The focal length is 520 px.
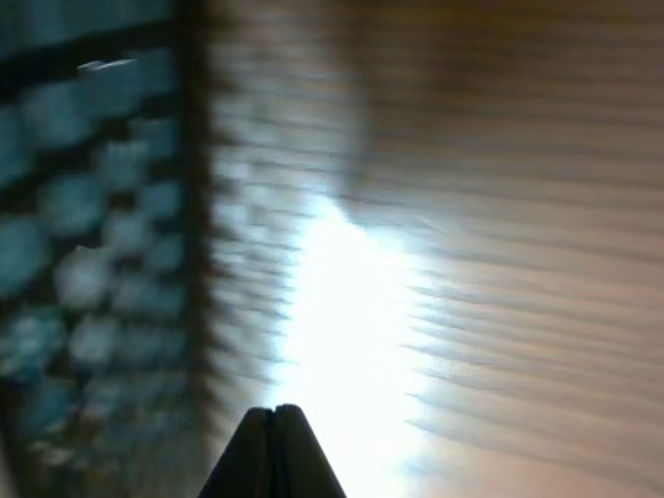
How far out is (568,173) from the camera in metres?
0.112

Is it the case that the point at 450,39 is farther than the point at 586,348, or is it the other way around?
the point at 586,348

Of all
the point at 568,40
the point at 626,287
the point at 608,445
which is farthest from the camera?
the point at 608,445

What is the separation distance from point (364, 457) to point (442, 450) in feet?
0.075

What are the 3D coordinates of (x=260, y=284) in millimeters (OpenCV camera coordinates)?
(-19, 9, 134)

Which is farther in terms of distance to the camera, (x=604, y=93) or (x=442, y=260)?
(x=442, y=260)

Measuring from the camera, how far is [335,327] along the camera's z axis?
137 mm

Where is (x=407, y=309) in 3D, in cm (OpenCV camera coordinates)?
(1.8, 1.5, 13.2)

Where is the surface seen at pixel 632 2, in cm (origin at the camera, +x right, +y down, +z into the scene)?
(5.2, -4.3, 9.7)

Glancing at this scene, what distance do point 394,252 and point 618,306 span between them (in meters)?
0.051

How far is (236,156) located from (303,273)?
3.3 centimetres

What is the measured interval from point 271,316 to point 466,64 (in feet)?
0.250

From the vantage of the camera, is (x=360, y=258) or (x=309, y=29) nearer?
(x=309, y=29)

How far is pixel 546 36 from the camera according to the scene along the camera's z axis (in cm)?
10.1

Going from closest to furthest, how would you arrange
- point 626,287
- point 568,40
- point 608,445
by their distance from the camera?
point 568,40, point 626,287, point 608,445

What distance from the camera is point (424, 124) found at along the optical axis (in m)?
0.111

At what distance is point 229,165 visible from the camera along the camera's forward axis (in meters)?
0.120

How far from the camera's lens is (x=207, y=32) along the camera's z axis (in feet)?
0.353

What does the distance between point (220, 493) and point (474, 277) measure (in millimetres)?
80

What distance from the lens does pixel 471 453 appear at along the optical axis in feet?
0.492

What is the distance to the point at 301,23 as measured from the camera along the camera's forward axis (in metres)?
0.105

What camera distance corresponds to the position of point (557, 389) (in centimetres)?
13.6

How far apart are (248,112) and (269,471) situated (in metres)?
0.075
